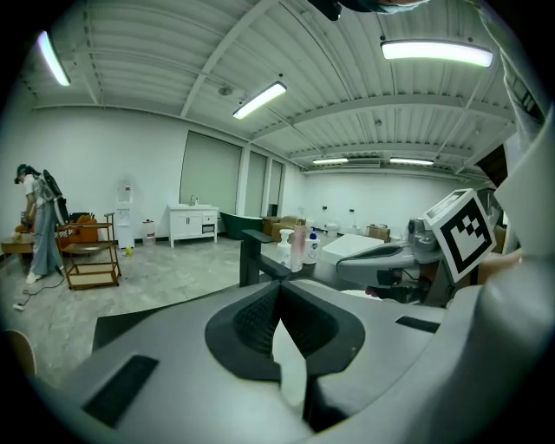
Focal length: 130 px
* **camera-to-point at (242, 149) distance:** 11.7 ft
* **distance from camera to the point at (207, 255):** 7.0 ft
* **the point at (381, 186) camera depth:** 12.7 ft
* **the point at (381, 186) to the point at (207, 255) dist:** 18.1 ft
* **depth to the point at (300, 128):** 9.4 ft
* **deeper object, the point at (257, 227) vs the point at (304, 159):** The point at (304, 159)
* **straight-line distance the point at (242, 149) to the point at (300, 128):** 5.8 ft
